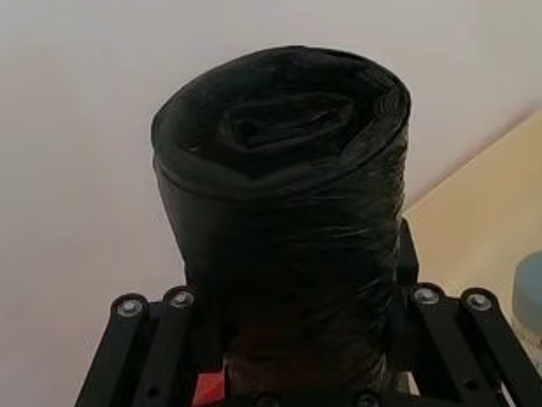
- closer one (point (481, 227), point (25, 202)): Point (25, 202)
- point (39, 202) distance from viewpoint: 25.7 cm
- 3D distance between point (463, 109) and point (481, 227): 8.9 cm
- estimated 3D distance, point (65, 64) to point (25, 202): 5.3 cm
